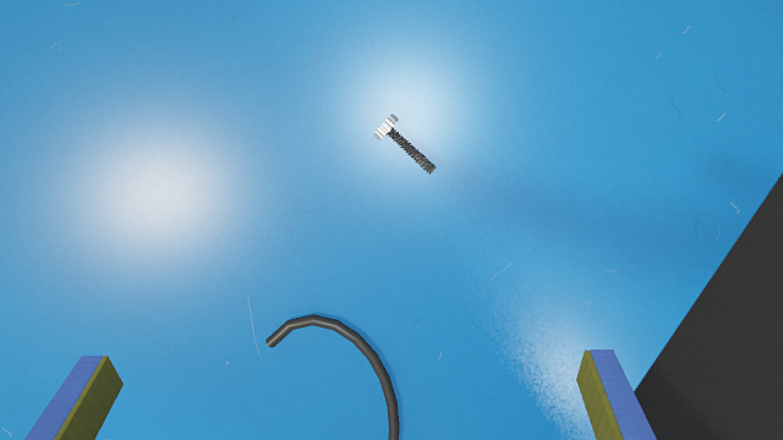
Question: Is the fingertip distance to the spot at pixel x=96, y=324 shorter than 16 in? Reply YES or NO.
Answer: YES

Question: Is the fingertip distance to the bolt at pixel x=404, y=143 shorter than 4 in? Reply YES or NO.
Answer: NO

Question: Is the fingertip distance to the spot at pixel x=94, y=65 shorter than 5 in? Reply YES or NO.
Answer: NO

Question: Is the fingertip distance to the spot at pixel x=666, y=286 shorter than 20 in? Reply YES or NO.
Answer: YES

